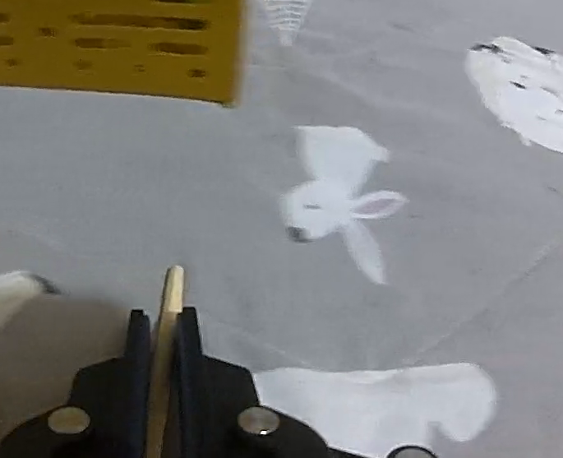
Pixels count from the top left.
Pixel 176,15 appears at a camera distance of 0.161 meters.
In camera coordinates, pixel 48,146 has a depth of 0.160 meters.
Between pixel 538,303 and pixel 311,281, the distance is 0.083 meters.
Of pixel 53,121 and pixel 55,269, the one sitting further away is pixel 53,121.
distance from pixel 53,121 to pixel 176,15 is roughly 0.060 meters
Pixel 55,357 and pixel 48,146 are 0.079 meters apart.
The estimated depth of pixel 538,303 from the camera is 0.158 meters.
